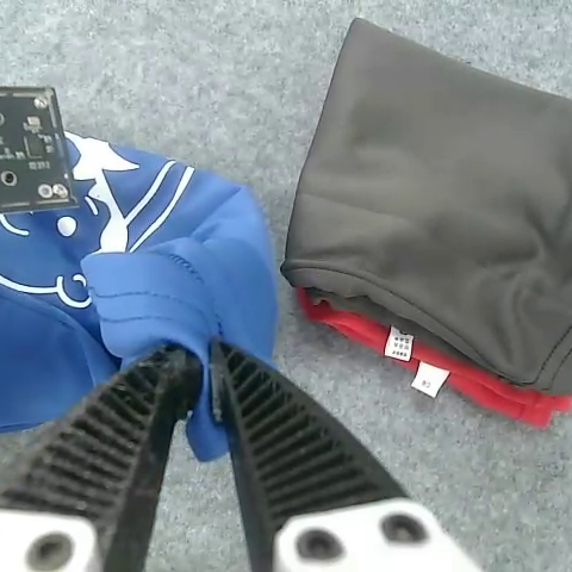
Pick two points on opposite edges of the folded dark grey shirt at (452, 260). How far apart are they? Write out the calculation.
True span ≈ 14.8 cm
Edge pixels: (416, 359), (519, 85)
Apparent span = √((519 − 416)² + (359 − 85)²) = 293 px
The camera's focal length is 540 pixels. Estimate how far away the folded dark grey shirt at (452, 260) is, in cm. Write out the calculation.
Distance from the camera = focal length × true span / apparent span = 540 × 14.8 / 293 = 27.3 cm
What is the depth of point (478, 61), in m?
0.316
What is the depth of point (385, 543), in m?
0.073
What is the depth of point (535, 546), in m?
0.305
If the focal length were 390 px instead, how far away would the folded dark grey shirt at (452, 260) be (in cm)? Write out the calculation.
Distance from the camera = focal length × true span / apparent span = 390 × 14.8 / 293 = 19.7 cm
